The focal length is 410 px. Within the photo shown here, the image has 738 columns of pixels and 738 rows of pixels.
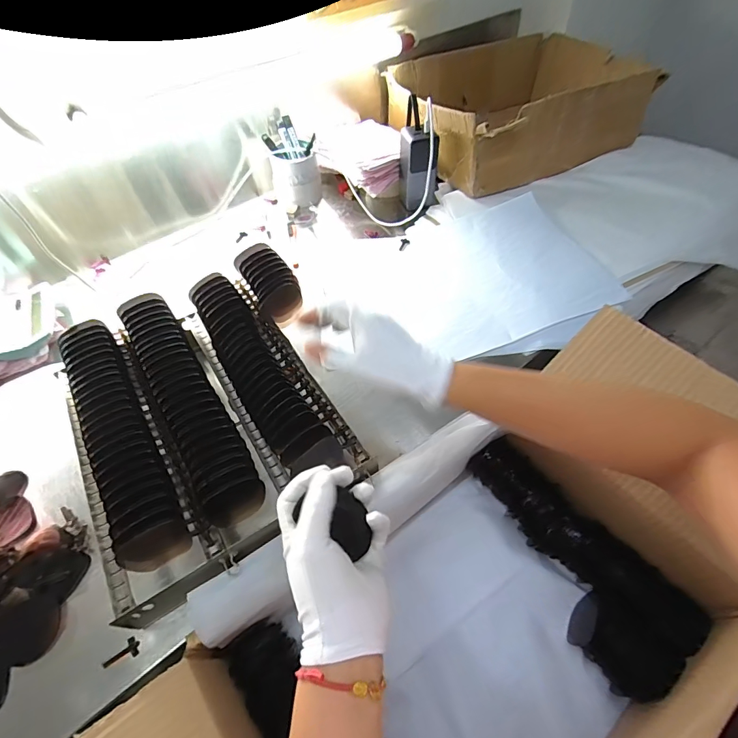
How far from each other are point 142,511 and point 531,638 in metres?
0.40

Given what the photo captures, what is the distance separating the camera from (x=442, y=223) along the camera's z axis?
0.72 metres

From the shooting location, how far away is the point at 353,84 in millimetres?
847

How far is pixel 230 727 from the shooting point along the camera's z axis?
32.8cm

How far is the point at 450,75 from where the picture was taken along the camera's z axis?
0.88 metres

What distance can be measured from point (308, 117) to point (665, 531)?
92.1 centimetres

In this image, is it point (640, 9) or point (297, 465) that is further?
point (640, 9)

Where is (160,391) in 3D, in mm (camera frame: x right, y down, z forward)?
(-208, 22, 408)

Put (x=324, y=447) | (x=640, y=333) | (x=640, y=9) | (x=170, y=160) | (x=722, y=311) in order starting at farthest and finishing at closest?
(x=640, y=9)
(x=722, y=311)
(x=170, y=160)
(x=640, y=333)
(x=324, y=447)

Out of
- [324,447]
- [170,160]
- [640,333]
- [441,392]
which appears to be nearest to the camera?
[441,392]

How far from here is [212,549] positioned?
0.36 metres

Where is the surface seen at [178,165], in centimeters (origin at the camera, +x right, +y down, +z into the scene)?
(-32.6, -35.0, 70.2)

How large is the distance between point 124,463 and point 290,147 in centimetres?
63.7

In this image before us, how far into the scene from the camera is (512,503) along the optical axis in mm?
501

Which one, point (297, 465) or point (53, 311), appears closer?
point (297, 465)

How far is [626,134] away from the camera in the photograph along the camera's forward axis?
32.47 inches

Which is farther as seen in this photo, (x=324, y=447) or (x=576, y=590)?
(x=576, y=590)

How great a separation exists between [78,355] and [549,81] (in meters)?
1.11

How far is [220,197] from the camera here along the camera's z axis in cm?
78.8

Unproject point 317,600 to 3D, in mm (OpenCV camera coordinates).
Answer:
(-34, 150, 265)

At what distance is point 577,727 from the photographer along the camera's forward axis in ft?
1.27

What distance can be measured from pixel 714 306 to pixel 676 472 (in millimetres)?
692

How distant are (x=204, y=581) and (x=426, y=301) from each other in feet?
1.50
